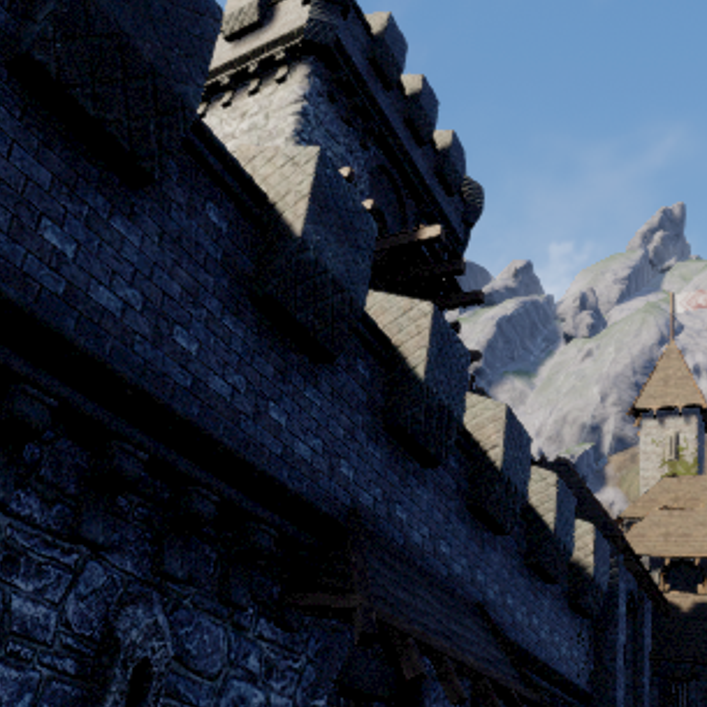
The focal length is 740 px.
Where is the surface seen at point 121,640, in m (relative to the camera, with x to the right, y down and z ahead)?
(-1.92, 2.36, 5.66)

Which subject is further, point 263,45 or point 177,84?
point 263,45

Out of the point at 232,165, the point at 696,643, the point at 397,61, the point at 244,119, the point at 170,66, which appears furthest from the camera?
the point at 696,643

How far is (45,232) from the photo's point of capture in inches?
210

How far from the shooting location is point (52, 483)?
17.9ft

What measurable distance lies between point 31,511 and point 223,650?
269 cm

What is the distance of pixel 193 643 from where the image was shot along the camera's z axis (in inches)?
259

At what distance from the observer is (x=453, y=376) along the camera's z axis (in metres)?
10.5

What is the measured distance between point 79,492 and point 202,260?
8.03 feet

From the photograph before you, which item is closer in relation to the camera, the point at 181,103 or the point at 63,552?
the point at 63,552

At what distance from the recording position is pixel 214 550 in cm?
704

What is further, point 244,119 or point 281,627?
point 244,119

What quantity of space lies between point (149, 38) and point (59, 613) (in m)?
4.49

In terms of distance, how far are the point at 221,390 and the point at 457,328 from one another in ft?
59.8

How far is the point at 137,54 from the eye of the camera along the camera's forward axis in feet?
19.0

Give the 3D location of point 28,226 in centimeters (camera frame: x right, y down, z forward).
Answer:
(-234, -91, 522)

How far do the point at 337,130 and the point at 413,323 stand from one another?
546 inches

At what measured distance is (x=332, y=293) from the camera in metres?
8.03

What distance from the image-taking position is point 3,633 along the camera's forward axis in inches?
191

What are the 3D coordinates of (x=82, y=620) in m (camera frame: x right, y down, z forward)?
(-2.18, 2.13, 5.50)

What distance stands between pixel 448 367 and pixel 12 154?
6584 millimetres

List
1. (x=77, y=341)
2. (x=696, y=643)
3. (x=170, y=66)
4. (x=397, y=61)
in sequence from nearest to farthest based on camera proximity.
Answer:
(x=77, y=341)
(x=170, y=66)
(x=397, y=61)
(x=696, y=643)

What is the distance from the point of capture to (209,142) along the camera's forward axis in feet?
24.1
